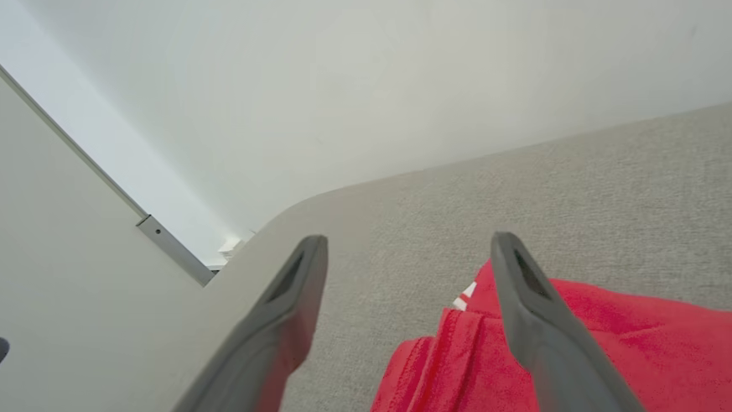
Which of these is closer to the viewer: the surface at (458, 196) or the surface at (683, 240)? surface at (683, 240)
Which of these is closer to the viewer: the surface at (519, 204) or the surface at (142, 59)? surface at (519, 204)
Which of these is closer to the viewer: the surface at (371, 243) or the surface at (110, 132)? surface at (371, 243)
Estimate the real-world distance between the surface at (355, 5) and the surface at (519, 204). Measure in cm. 40.9
